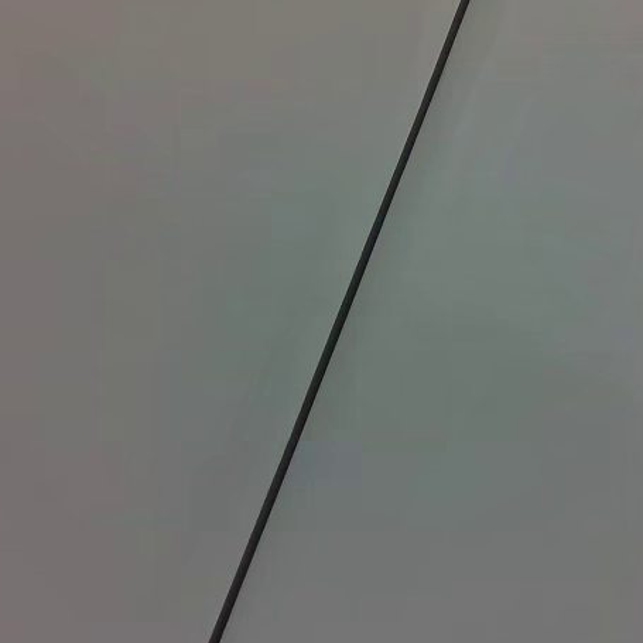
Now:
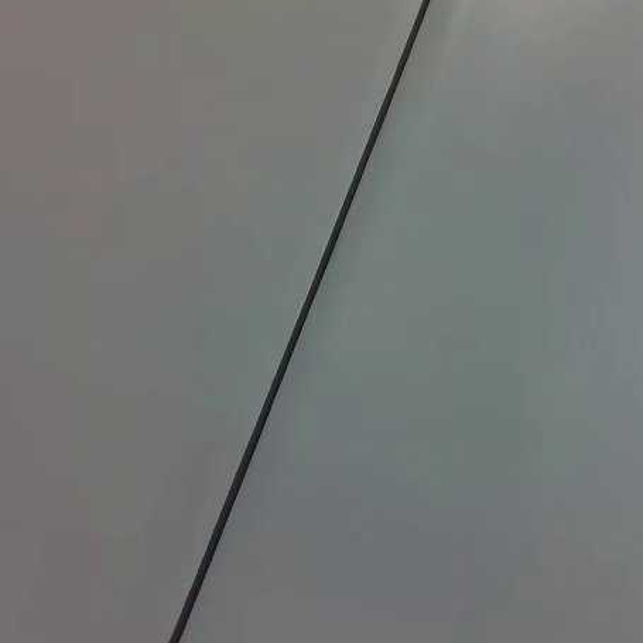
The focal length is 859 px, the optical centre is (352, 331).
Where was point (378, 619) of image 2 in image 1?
[490, 472]
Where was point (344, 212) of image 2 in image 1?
[450, 33]
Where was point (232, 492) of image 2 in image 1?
[331, 339]
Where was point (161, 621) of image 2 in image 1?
[261, 468]
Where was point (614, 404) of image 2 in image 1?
out of view
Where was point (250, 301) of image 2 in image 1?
[348, 132]
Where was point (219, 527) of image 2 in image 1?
[318, 375]
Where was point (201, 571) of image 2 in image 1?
[300, 420]
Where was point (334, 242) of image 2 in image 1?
[439, 67]
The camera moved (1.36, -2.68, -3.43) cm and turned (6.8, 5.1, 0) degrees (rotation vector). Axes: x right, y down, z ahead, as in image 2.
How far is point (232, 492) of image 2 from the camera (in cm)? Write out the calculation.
Match in image 1: (331, 339)
Lens distortion: small
With the camera's turn undone = (331, 339) rotated by (-6.8, -5.1, 0) degrees = (254, 442)
Parallax in y = 442 - 492 = -50 px
Pixels from centre = 442 - 331 = 111 px
Depth = (focal length * move down - pixels from centre * move ahead) / parallax = (859 * (-2.68) - 111 * (-3.43)) / (-50) = (-2302.12 - (-380.73)) / (-50) = -1921.39 / (-50) = 38.4 cm
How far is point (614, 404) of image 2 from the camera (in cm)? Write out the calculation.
Match in image 1: out of view, so can't triangulate
Estimated depth ~ 40.4 cm
